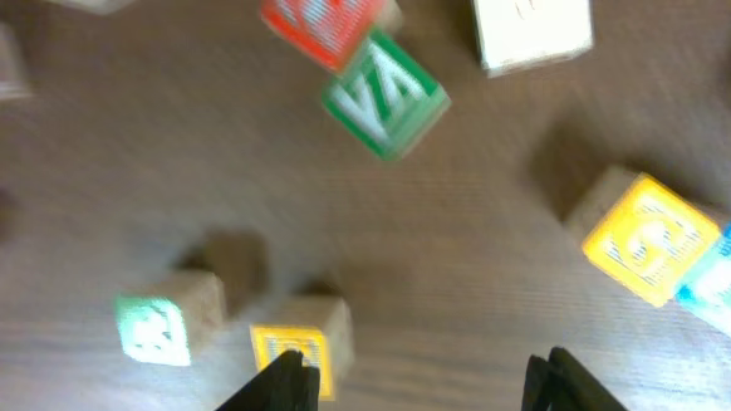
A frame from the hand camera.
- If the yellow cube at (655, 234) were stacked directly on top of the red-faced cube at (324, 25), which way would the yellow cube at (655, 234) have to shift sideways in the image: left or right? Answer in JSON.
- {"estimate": "left"}
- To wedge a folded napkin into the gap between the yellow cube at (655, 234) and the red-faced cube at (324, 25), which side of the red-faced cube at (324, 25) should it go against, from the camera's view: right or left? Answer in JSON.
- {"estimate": "right"}
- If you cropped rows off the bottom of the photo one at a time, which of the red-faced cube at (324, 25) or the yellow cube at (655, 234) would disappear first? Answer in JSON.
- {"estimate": "the yellow cube"}
